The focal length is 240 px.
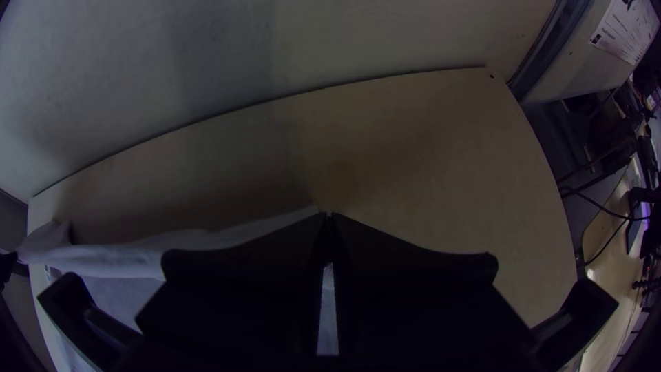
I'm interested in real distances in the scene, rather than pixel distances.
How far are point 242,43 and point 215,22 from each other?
37mm

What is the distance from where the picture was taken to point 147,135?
0.266 m

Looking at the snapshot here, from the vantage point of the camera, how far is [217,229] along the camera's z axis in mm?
204

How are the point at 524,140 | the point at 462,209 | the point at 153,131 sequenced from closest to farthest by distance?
the point at 462,209 → the point at 524,140 → the point at 153,131

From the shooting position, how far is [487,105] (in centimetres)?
24.9

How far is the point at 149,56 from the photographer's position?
0.565ft

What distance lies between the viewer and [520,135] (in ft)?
0.754

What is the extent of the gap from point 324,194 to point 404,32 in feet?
0.634

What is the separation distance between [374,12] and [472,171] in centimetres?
19.1

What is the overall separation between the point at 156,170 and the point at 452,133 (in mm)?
349

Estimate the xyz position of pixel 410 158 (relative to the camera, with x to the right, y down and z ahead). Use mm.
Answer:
(81, 2, 226)

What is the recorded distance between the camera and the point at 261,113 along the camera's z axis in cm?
25.6

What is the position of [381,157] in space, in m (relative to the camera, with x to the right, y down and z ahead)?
(0.050, 0.000, 0.228)

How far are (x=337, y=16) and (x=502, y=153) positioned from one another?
9.20 inches

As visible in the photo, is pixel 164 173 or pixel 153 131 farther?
pixel 153 131

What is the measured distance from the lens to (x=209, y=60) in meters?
0.207

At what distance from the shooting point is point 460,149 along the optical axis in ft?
0.744

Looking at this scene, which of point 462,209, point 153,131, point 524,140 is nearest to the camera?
point 462,209

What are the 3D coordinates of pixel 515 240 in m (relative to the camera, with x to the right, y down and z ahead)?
(0.197, 0.088, 0.182)

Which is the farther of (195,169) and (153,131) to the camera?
(153,131)

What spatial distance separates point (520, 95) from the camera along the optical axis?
0.375 m

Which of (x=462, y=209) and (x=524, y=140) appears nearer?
(x=462, y=209)

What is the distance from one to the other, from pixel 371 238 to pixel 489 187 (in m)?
0.210
